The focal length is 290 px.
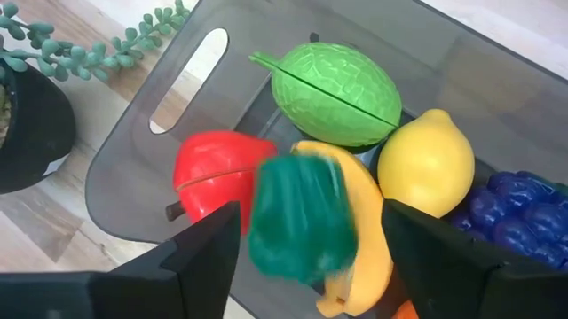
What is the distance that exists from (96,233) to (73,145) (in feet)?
0.226

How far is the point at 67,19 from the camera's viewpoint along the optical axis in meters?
0.225

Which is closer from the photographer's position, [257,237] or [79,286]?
[79,286]

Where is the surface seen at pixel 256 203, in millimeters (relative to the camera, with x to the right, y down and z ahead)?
(-11, 16, 110)

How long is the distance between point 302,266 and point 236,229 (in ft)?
0.091

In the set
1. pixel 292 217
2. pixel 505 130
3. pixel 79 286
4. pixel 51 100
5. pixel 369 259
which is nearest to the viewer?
pixel 79 286

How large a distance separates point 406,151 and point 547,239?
6.3 cm

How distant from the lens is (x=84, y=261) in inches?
8.26

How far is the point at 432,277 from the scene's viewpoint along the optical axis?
7.6 centimetres

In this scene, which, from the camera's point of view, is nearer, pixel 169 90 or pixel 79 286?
pixel 79 286

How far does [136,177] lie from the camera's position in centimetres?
13.7

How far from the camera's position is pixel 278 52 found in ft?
0.625

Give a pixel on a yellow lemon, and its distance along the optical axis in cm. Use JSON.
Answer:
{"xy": [426, 164], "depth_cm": 13.0}

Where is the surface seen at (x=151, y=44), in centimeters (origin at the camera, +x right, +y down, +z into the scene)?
(-9.5, -8.3, 20.4)

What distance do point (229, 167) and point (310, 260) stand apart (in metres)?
0.059

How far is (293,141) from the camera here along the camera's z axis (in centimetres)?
18.5

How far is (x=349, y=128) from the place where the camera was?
0.141 m

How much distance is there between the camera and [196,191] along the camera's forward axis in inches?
5.32
